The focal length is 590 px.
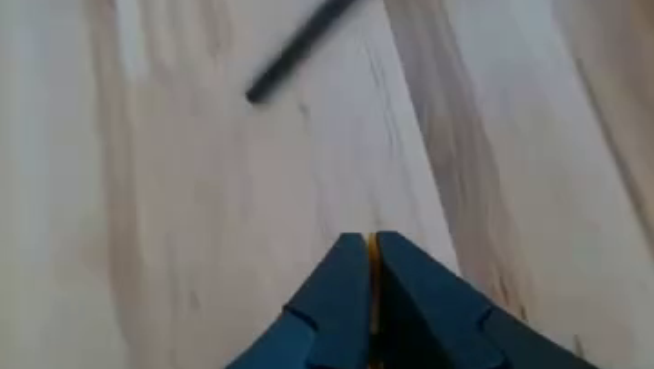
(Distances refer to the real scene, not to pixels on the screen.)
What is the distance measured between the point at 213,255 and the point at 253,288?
16mm

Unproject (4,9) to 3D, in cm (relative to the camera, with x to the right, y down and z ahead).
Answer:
(-12.0, -6.5, 21.2)

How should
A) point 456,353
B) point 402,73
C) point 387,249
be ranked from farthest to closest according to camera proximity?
point 402,73 → point 387,249 → point 456,353

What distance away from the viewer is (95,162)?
0.186 meters

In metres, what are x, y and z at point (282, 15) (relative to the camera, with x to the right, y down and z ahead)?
(-0.014, -0.053, 0.181)

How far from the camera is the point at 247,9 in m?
0.185

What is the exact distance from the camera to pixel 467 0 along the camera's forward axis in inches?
6.57

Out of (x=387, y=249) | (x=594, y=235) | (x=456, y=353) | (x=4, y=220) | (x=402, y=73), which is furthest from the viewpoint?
(x=4, y=220)

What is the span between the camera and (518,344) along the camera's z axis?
0.065m

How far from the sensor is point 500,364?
0.060 meters

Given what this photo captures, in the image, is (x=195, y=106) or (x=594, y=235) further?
(x=195, y=106)

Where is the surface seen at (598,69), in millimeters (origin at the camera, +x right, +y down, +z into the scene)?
(72, -30, 153)

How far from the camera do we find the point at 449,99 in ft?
0.531

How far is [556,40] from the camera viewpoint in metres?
0.158

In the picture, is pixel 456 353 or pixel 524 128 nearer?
pixel 456 353

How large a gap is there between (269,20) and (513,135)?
82 mm

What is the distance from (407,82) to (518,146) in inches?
1.39

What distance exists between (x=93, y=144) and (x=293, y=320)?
0.141 meters

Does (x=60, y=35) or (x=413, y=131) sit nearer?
(x=413, y=131)

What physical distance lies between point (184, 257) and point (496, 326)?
119 millimetres

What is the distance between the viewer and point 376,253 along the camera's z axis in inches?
3.69

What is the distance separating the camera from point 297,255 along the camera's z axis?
0.534ft

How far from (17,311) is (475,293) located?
0.156 meters
